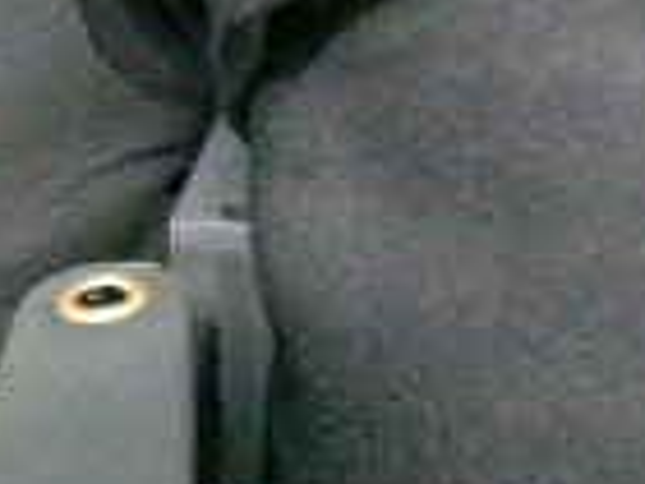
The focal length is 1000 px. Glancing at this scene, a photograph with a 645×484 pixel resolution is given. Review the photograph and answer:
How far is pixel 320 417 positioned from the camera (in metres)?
0.076

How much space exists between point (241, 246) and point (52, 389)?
22mm

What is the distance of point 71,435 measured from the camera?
6.4 cm

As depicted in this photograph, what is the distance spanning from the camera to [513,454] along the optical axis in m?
0.068

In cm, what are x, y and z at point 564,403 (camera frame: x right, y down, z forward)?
(1.6, 1.1, 6.7)

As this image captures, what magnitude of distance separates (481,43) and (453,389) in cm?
2.4

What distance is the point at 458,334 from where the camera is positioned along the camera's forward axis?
0.229ft

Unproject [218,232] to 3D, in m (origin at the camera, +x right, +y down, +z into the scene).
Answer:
(-0.008, -0.001, 0.085)

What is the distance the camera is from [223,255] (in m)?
0.085

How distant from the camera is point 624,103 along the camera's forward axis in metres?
0.065

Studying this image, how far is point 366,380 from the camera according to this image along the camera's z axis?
7.3 centimetres

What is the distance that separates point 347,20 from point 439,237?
0.018 metres

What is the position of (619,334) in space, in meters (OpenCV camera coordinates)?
(0.020, 0.006, 0.066)

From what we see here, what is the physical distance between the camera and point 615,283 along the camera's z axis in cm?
6.6

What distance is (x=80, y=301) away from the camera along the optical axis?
8.0 cm
